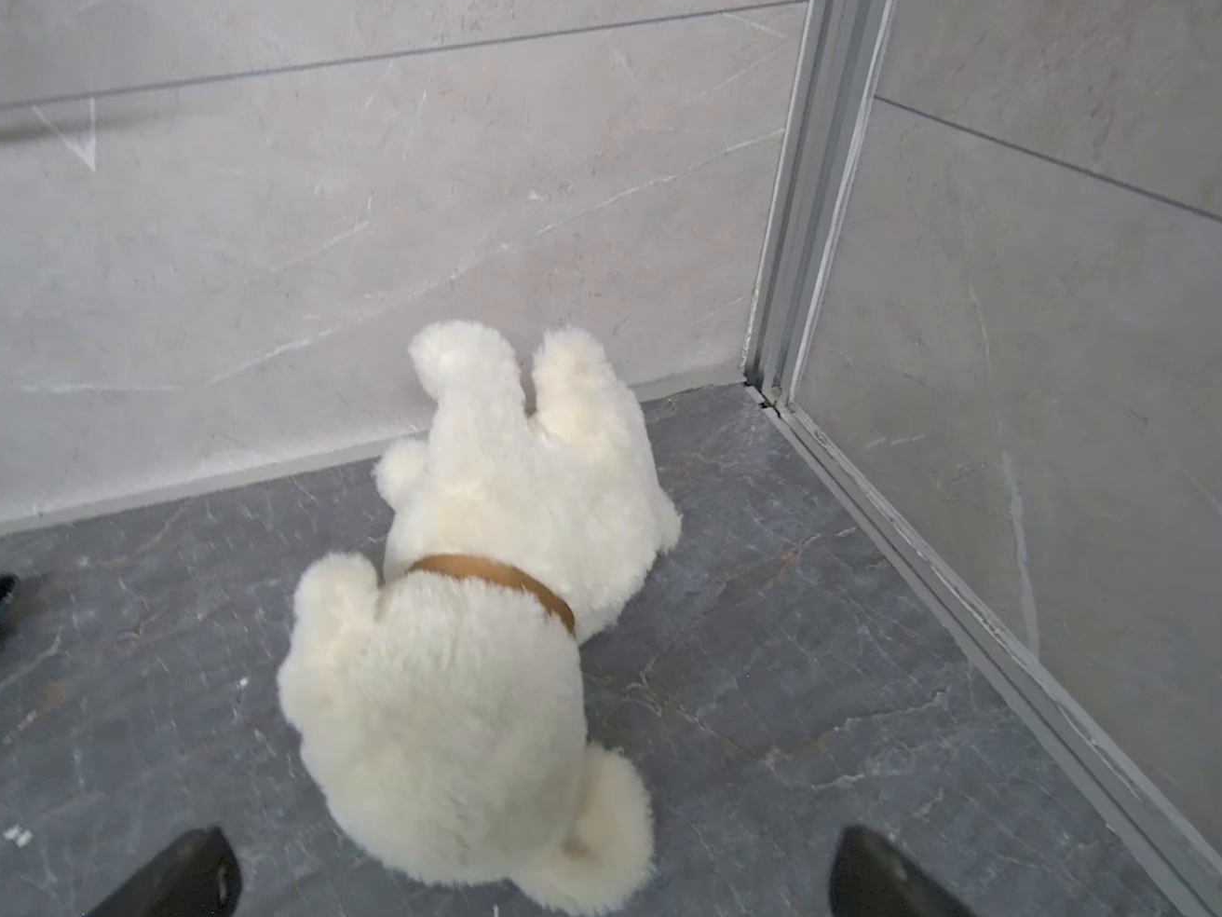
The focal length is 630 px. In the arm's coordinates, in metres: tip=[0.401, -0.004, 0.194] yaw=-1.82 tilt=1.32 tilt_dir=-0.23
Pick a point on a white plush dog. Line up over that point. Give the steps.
White plush dog: at (481, 677)
Where the gripper would land: below the picture
Error right in the picture ≈ -0.026 m
Error up in the picture ≈ 0.089 m
Picture right, in the arm's axes = (cos(yaw), sin(yaw)) = (cos(-1.82), sin(-1.82)) = (-0.247, -0.969)
Picture up, in the arm's axes = (-sin(yaw), cos(yaw)) = (0.969, -0.247)
Move = error right × picture right + error up × picture up = -0.026 × (-0.247, -0.969) + 0.089 × (0.969, -0.247) = (0.093, 0.003) m
New position = tip + move = (0.401, -0.004) + (0.093, 0.003) = (0.494, -0.001) m
Distance to move = √(0.093² + 0.003²) = 0.093 m
Already lined up (within 0.02 m)? 0.093 ≥ 0.02, so no
